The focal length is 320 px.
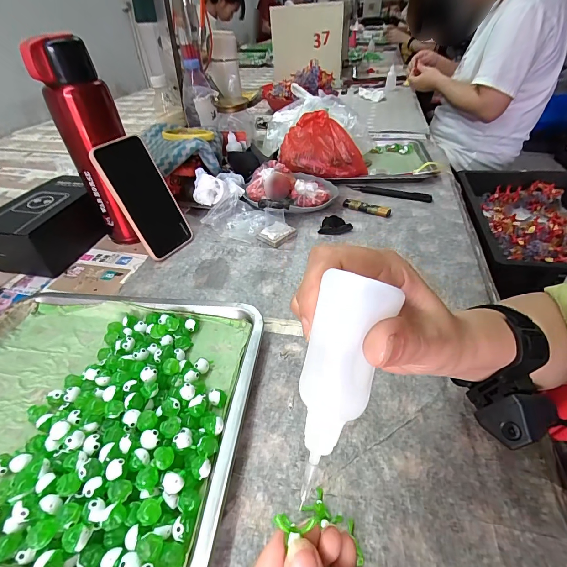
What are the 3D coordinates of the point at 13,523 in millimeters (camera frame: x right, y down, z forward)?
(-189, 168, 227)

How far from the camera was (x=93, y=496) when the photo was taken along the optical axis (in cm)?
22.9

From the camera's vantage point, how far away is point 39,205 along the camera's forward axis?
467 millimetres

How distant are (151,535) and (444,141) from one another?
1.212 m

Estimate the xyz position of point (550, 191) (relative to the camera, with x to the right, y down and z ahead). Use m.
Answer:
(0.685, -0.237, 0.832)

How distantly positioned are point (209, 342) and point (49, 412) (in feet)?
0.508

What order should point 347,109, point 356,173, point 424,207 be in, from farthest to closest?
point 347,109, point 356,173, point 424,207

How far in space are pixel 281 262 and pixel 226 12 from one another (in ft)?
7.487

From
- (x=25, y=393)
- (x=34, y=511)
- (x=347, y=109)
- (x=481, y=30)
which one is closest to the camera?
(x=34, y=511)

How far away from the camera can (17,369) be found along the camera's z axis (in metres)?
0.343

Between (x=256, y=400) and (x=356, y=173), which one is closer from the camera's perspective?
(x=256, y=400)

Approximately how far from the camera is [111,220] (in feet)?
1.596

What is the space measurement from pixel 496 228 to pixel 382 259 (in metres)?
0.740

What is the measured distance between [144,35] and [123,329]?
8.888 ft

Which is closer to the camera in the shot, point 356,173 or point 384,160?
point 356,173

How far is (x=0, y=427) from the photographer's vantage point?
0.967 ft

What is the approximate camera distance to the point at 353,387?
134 mm

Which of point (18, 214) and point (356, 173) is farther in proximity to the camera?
point (356, 173)

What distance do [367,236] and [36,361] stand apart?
446 mm

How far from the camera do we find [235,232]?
20.26 inches

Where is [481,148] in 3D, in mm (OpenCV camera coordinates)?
(614, -419, 1006)

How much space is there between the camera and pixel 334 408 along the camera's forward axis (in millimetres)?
136

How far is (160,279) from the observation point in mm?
443
